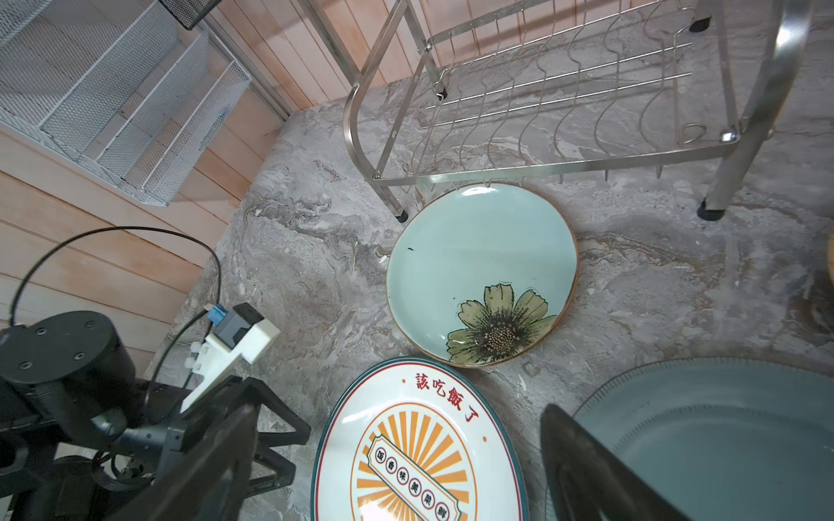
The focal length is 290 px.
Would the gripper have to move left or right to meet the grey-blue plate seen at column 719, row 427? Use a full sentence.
Horizontally, the grey-blue plate seen at column 719, row 427 is offset from the gripper to the right.

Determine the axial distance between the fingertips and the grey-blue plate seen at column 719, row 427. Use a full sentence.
Only counting the approach direction, the grey-blue plate seen at column 719, row 427 is forward of the fingertip plane by 6.1 cm.

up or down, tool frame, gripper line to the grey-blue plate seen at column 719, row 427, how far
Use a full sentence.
Viewed through the wrist-mounted camera, the grey-blue plate seen at column 719, row 427 is displaced vertically from the gripper's boresight by 8.8 cm down.

